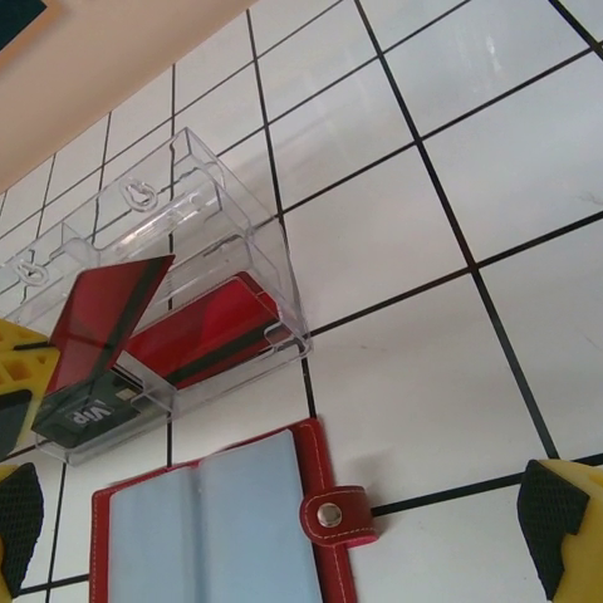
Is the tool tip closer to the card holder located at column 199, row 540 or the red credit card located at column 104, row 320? the red credit card
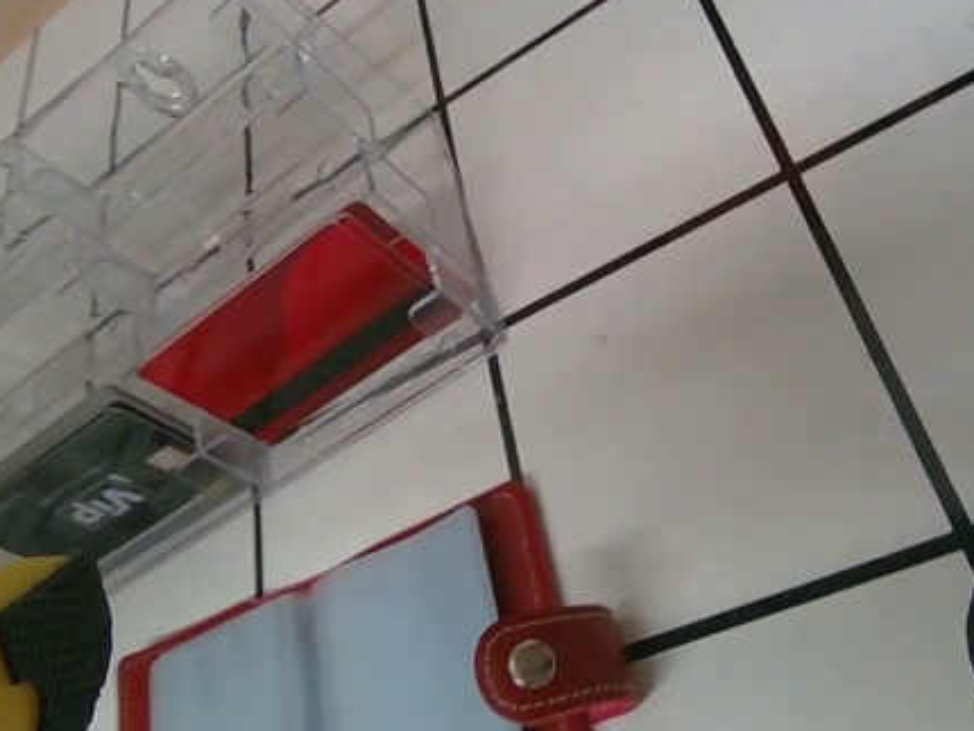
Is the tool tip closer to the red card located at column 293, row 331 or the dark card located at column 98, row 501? the red card
